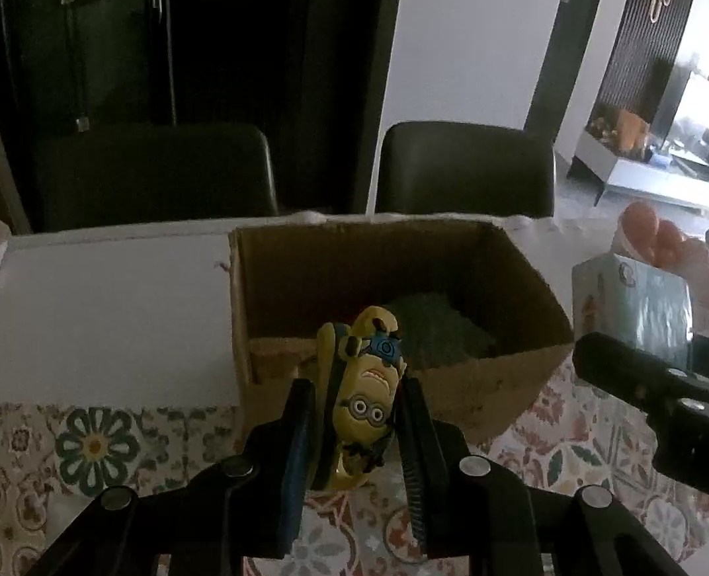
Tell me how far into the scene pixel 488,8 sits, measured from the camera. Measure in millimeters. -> 1084
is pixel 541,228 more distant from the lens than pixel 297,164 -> No
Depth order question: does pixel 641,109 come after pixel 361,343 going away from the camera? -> Yes
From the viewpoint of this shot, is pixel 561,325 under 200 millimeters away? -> No
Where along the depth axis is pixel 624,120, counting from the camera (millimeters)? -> 2044
